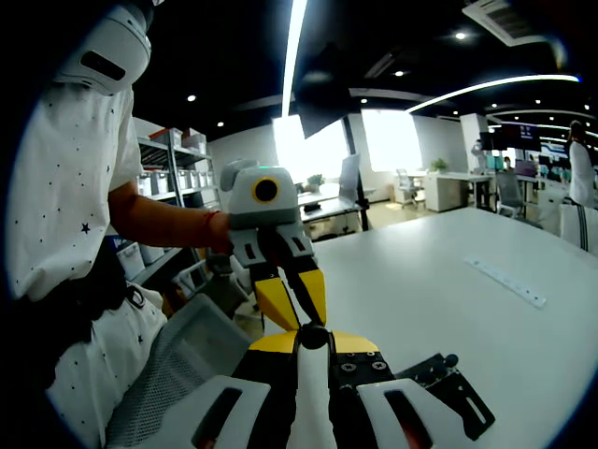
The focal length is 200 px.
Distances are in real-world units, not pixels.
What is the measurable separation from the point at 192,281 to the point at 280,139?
362.3cm

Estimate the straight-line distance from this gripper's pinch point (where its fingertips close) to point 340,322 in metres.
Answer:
0.280

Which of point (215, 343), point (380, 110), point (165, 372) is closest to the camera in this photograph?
point (165, 372)

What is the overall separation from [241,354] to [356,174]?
847mm

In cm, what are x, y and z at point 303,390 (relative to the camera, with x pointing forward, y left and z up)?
(23.7, 0.9, -23.1)

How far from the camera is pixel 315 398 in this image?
8.69 inches

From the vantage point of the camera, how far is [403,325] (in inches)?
12.71

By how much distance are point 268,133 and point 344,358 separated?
188.72 inches

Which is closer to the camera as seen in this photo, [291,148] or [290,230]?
[290,230]

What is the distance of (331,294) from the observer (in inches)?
18.71

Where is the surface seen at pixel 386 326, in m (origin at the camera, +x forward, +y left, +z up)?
(0.332, -0.147, -0.169)

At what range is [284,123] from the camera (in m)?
4.006

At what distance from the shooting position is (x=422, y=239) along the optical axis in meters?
0.661

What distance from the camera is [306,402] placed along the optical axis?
21.5 centimetres

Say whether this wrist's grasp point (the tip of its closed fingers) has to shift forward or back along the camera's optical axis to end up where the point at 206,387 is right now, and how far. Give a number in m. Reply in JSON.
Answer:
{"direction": "back", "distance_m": 0.078}

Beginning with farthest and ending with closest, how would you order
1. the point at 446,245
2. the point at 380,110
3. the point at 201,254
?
the point at 380,110, the point at 201,254, the point at 446,245

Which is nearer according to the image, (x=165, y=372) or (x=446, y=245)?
(x=165, y=372)

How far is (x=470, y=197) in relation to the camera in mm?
3233

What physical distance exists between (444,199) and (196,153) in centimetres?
448.2

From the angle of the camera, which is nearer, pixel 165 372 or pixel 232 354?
pixel 165 372

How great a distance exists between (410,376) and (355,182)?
832 millimetres

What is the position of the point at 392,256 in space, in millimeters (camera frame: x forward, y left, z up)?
(591, -267, -58)

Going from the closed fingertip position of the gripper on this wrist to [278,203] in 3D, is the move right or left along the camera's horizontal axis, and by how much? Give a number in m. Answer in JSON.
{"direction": "left", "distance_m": 0.037}

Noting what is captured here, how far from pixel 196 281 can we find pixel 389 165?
4.770 m

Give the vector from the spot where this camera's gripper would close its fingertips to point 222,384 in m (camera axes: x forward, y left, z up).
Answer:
(-0.075, 0.034, 0.011)

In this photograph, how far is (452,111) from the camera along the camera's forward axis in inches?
151.72

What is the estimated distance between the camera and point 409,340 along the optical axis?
0.284 metres
